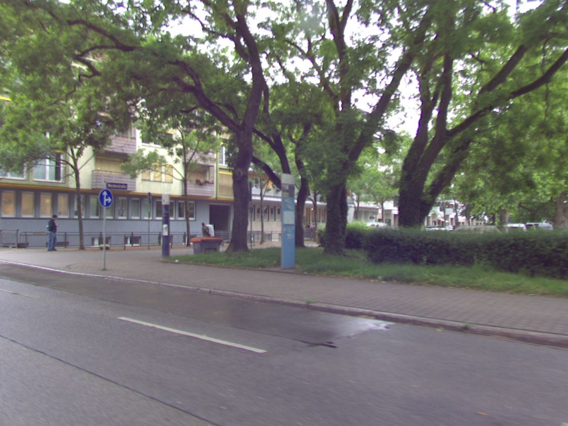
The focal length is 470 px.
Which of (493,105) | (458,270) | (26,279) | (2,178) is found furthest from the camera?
(2,178)

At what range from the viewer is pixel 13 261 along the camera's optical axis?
60.3 feet

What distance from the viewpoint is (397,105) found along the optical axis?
21.0 m

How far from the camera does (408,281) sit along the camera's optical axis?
11.4 m

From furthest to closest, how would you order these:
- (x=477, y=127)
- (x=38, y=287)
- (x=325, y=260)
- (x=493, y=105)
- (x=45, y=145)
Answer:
1. (x=45, y=145)
2. (x=477, y=127)
3. (x=493, y=105)
4. (x=325, y=260)
5. (x=38, y=287)

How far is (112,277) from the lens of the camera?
13.0m

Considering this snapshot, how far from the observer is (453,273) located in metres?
11.6

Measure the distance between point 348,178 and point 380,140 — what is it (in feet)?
6.92

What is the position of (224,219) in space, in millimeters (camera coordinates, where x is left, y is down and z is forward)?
(6344, 665, 49076)

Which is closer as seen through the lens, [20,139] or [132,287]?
[132,287]

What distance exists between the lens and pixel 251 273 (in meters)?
13.5

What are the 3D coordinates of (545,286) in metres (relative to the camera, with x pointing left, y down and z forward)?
(-5.41, 1.48, 10.32)

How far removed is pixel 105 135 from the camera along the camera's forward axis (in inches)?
888

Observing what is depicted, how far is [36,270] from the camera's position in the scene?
15.4 meters

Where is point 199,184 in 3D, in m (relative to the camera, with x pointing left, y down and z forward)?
(7.64, -2.53, 41.91)

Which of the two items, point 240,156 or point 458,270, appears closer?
point 458,270

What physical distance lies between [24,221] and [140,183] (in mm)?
9553

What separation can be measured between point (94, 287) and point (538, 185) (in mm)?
17279

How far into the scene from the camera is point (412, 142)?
1983 cm

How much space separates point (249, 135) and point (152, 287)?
8.09 metres

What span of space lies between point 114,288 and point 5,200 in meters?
23.6

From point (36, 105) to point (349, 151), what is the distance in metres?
13.0

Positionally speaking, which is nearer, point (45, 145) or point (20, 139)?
point (20, 139)
